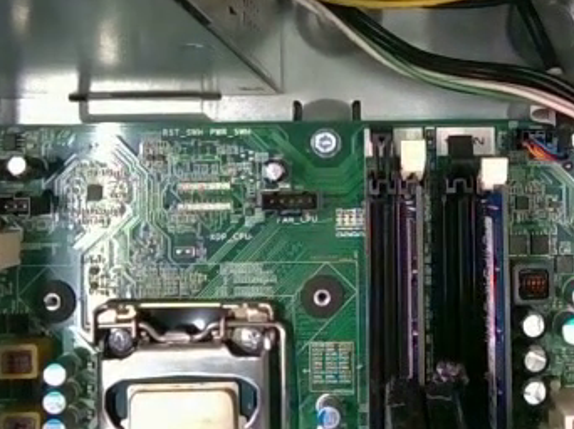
Query: In three-dimensional space, how far apart are the spot at 403,203 and the spot at 294,151?
Result: 34 millimetres
Query: Given 100 millimetres, is the spot at 294,151 nearer the camera than that? Write 1 for yes and 0 for no.
Result: 0
Query: How far back from the lens is the spot at 143,315?
Result: 194 millimetres
Query: What's the z-distance of the spot at 274,116 from the camera?
Result: 197 millimetres
Query: Estimate the distance that separates the spot at 289,304 and the spot at 274,116.
Result: 54 millimetres
